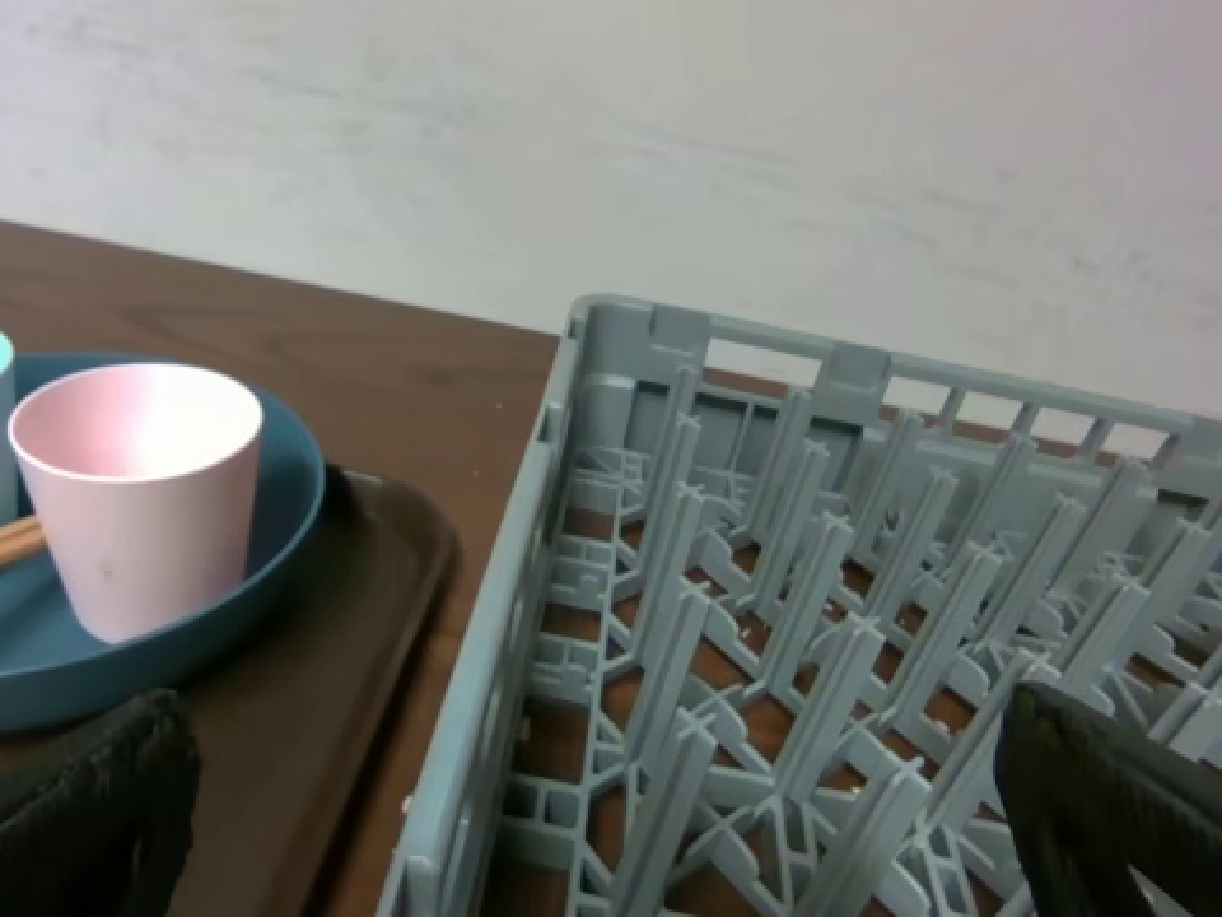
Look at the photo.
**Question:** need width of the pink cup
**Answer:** around 69mm

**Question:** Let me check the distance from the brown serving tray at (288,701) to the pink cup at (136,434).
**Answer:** around 114mm

